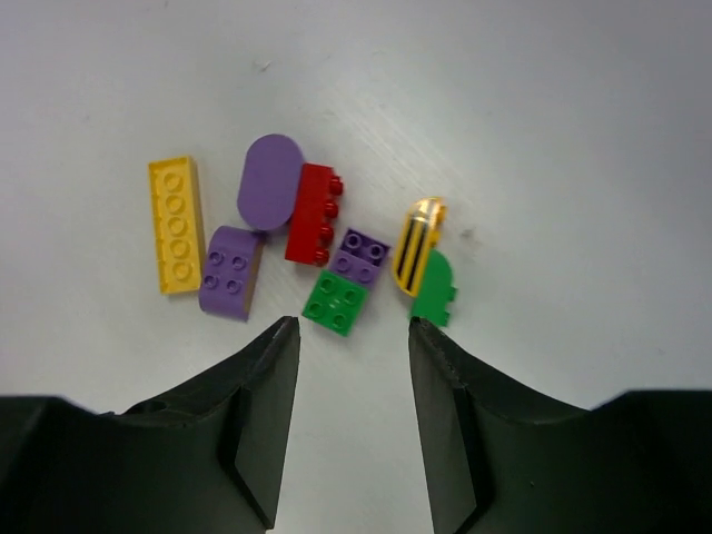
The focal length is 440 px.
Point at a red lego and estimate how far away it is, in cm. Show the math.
Position in the image: (319, 186)
Edges: (305, 262), (325, 166)
Size in pixels = √((325 - 305)² + (262 - 166)²) = 98 px
True size ≈ 6.2 cm
Depth = focal length · true size / size in pixels = 440 · 6.2 / 98 = 27.8 cm
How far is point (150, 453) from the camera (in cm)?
5.0
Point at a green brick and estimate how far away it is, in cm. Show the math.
Position in the image: (335, 303)
Edges: (313, 291), (359, 314)
Size in pixels = √((359 - 313)² + (314 - 291)²) = 51 px
True size ≈ 3.1 cm
Depth = focal length · true size / size in pixels = 440 · 3.1 / 51 = 26.7 cm
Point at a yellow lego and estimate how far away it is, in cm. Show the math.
Position in the image: (171, 177)
Edges: (171, 159), (184, 291)
Size in pixels = √((184 - 171)² + (291 - 159)²) = 133 px
True size ≈ 9.4 cm
Depth = focal length · true size / size in pixels = 440 · 9.4 / 133 = 31.1 cm
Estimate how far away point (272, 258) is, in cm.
30.7
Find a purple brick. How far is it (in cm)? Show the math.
Position in the image: (234, 258)
Edges: (221, 314), (239, 229)
Size in pixels = √((239 - 221)² + (314 - 229)²) = 87 px
True size ≈ 5.8 cm
Depth = focal length · true size / size in pixels = 440 · 5.8 / 87 = 29.3 cm
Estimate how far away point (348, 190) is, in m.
0.305
